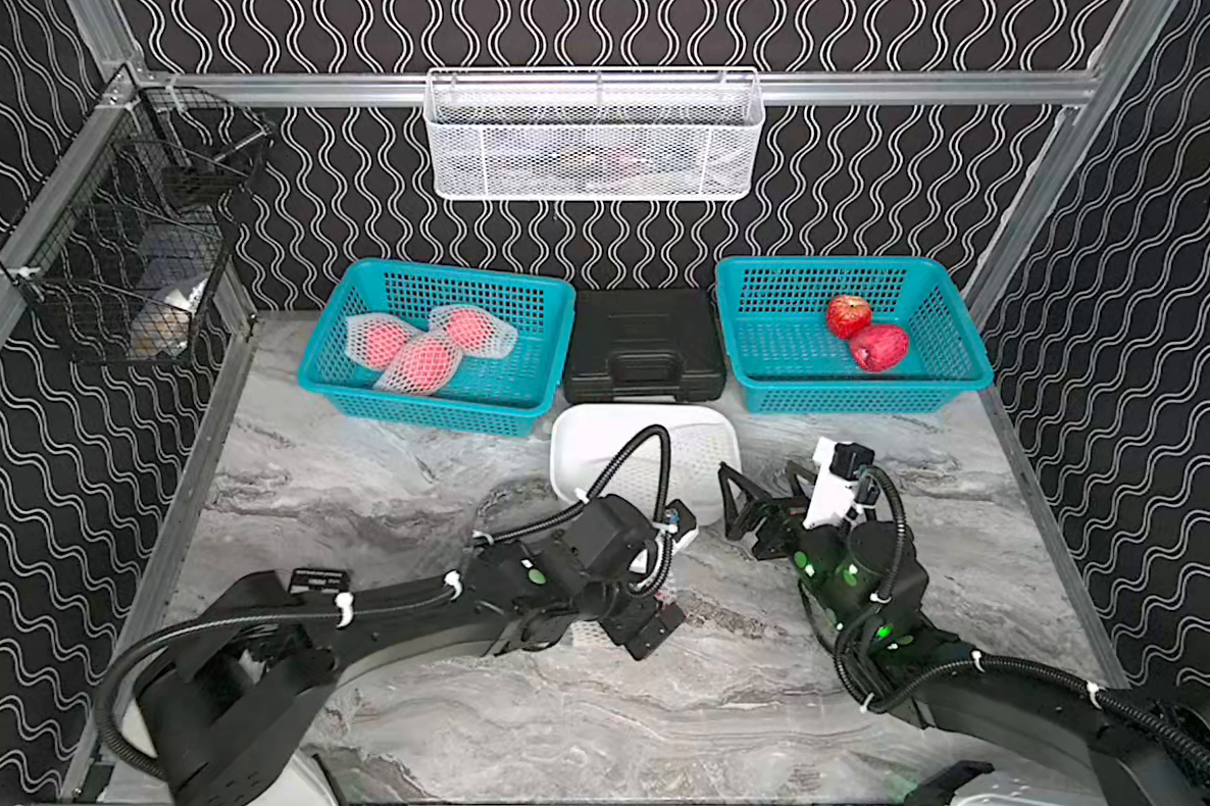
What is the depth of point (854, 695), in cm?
67.0
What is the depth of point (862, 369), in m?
1.154
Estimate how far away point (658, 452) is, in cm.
71.6
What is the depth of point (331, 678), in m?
0.446
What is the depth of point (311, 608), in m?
0.483
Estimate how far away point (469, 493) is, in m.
1.040
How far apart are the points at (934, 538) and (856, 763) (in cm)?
31.7
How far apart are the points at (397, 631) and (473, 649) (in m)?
0.089
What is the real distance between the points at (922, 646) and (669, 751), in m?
0.308
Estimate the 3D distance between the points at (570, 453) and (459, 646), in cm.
49.5
